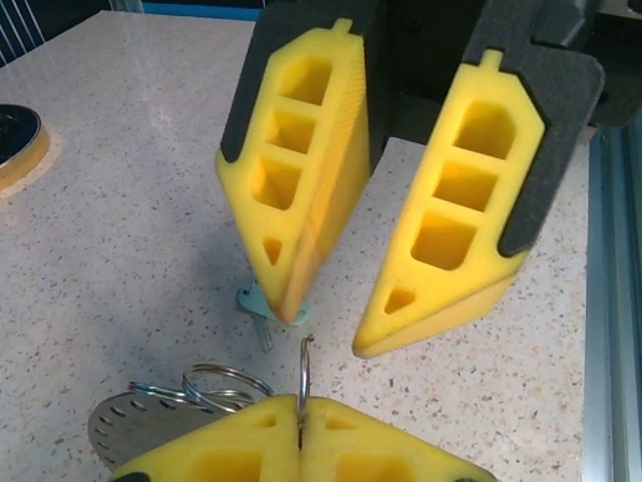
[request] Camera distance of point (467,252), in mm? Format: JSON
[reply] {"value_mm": 100}
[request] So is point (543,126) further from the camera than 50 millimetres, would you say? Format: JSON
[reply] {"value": true}
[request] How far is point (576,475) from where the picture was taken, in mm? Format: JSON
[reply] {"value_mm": 233}
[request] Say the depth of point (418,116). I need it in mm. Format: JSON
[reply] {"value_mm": 151}
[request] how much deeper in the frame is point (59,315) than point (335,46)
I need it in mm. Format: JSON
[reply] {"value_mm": 209}
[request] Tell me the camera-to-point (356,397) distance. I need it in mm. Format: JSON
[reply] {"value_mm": 266}
